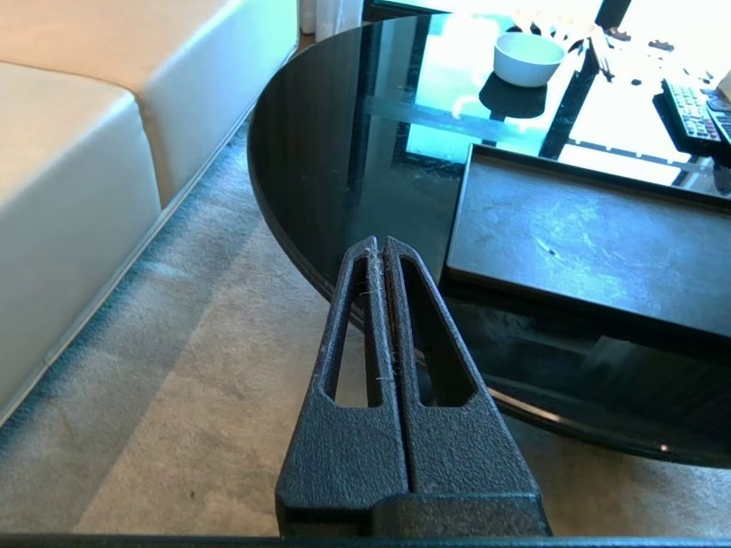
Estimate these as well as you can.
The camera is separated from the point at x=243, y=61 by 118.4 centimeters.
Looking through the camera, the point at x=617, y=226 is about 59.8 centimeters away.
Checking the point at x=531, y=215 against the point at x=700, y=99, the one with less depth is the point at x=531, y=215.
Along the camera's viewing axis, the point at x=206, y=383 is 89.2 centimeters out.
